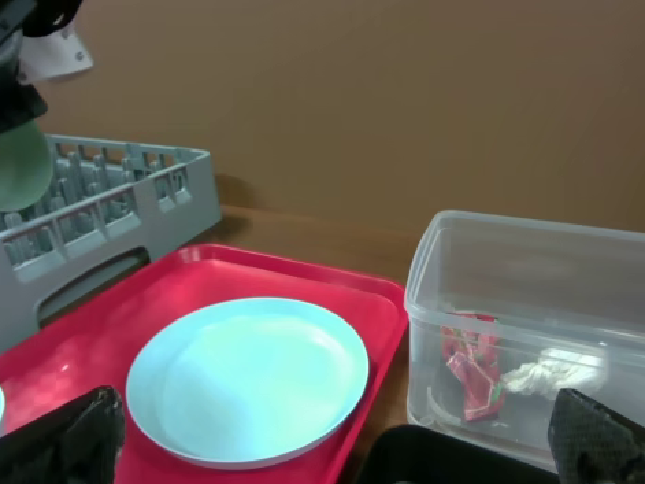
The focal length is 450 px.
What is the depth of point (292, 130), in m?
0.634
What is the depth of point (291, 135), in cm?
63.7
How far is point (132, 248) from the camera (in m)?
0.508
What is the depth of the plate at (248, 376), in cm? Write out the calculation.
Physical size ≈ 17.9 cm
Edges: (126, 383), (366, 383)
Size in the image = 366 - 126 = 240 px
Distance from the camera = focal length * physical size / size in the image = 450 * 17.9 / 240 = 33.6 cm
